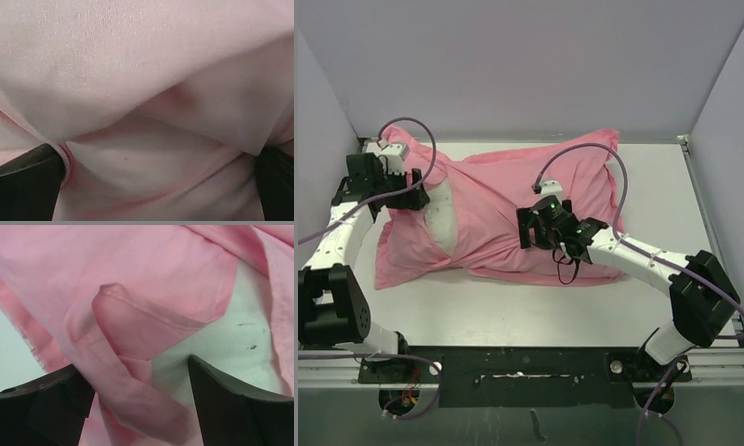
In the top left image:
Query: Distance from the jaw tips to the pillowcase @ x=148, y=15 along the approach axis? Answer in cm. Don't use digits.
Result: one centimetre
